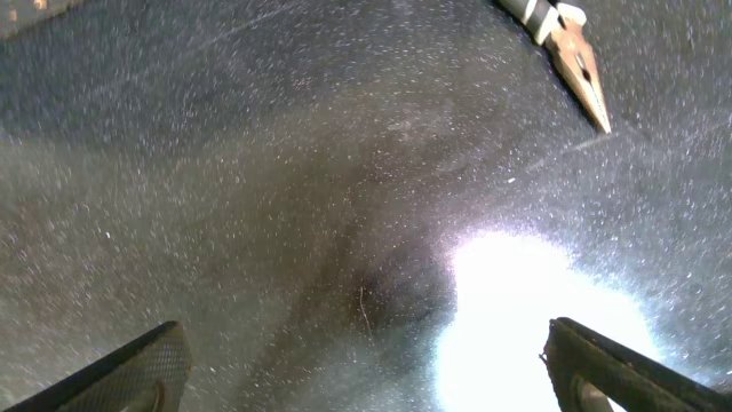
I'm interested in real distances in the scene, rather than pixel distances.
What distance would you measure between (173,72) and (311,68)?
10.8 cm

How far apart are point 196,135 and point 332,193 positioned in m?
0.112

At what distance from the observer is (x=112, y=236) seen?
0.885 ft

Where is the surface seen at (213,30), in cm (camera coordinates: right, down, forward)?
(-10.9, -13.4, 27.9)

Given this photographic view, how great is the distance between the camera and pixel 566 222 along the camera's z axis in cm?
22.5

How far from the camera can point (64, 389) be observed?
0.068 m

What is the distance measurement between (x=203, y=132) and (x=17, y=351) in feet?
0.689

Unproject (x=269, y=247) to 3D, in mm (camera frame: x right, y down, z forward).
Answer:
(-60, 27, 251)

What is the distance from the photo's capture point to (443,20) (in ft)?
0.828

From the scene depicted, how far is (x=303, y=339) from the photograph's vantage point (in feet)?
0.789

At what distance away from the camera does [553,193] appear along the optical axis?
22.9 cm

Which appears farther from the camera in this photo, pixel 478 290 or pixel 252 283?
pixel 252 283

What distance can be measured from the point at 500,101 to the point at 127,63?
0.279 metres

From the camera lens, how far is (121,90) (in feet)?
0.931

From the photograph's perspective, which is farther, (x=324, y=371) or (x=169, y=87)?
(x=169, y=87)

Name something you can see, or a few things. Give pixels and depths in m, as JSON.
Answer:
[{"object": "pliers", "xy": [572, 52], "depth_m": 0.225}]

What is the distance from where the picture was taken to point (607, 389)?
69mm
